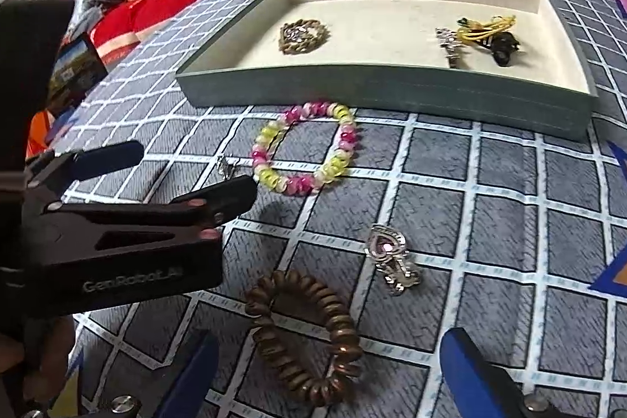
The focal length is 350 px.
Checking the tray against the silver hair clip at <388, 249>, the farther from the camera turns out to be the tray.
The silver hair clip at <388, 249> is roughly 16 mm across.
